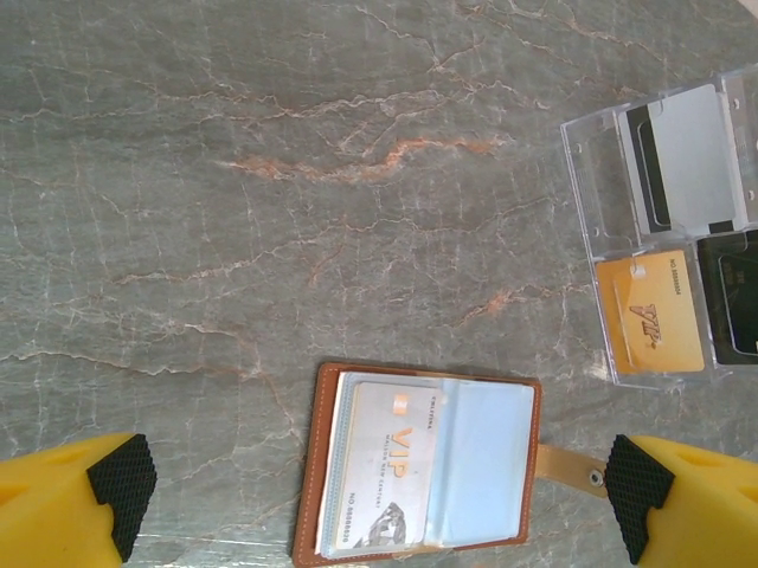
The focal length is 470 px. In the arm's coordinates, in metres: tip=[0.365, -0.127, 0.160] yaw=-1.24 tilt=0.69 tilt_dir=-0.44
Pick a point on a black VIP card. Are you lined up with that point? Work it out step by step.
Black VIP card: at (727, 257)
Where the gripper would land, going straight down: (229, 365)
Offset right in the picture: about 0.311 m
Offset up in the picture: about 0.054 m
Picture right, in the arm's axes = (cos(yaw), sin(yaw)) = (cos(-1.24), sin(-1.24)) = (0.325, -0.946)
Picture up, in the arm's axes = (-sin(yaw), cos(yaw)) = (0.946, 0.325)
Move = offset right * picture right + offset up * picture up = 0.311 * (0.325, -0.946) + 0.054 * (0.946, 0.325) = (0.152, -0.277) m
Target = tip + move = (0.365, -0.127) + (0.152, -0.277) = (0.517, -0.404) m
Length of the move = sqrt(0.152^2 + (-0.277)^2) = 0.316 m
Lined up (within 0.02 m)? 0.316 >= 0.02, so no
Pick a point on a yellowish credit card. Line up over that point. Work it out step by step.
Yellowish credit card: at (646, 292)
Where the gripper would land, going straight down: (229, 365)
Offset right in the picture: about 0.276 m
Offset up in the picture: about 0.031 m
Picture right, in the arm's axes = (cos(yaw), sin(yaw)) = (cos(-1.24), sin(-1.24)) = (0.325, -0.946)
Picture up, in the arm's axes = (-sin(yaw), cos(yaw)) = (0.946, 0.325)
Move = offset right * picture right + offset up * picture up = 0.276 * (0.325, -0.946) + 0.031 * (0.946, 0.325) = (0.119, -0.251) m
Target = tip + move = (0.365, -0.127) + (0.119, -0.251) = (0.484, -0.378) m
Length of the move = sqrt(0.119^2 + (-0.251)^2) = 0.278 m
Lined up before the move (within 0.02 m)? 0.278 >= 0.02, so no
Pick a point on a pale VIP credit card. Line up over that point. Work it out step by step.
Pale VIP credit card: at (393, 426)
Where the gripper would land, going straight down: (229, 365)
Offset right in the picture: about 0.084 m
Offset up in the picture: about -0.039 m
Picture right, in the arm's axes = (cos(yaw), sin(yaw)) = (cos(-1.24), sin(-1.24)) = (0.325, -0.946)
Picture up, in the arm's axes = (-sin(yaw), cos(yaw)) = (0.946, 0.325)
Move = offset right * picture right + offset up * picture up = 0.084 * (0.325, -0.946) + (-0.039) * (0.946, 0.325) = (-0.010, -0.092) m
Target = tip + move = (0.365, -0.127) + (-0.010, -0.092) = (0.355, -0.219) m
Length of the move = sqrt((-0.010)^2 + (-0.092)^2) = 0.093 m
Lined up before the move (within 0.02 m)? 0.093 >= 0.02, so no
